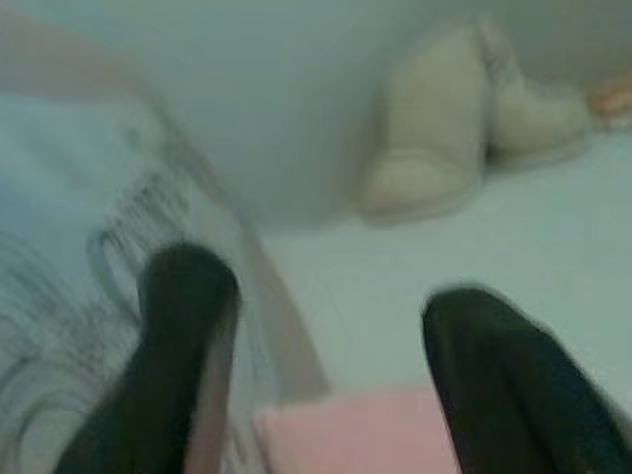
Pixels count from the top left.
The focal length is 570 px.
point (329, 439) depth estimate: 35 cm.
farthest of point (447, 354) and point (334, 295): Point (334, 295).
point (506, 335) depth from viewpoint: 8 cm.
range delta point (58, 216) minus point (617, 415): 18 cm.
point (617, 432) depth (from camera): 7 cm.
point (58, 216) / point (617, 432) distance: 24 cm.
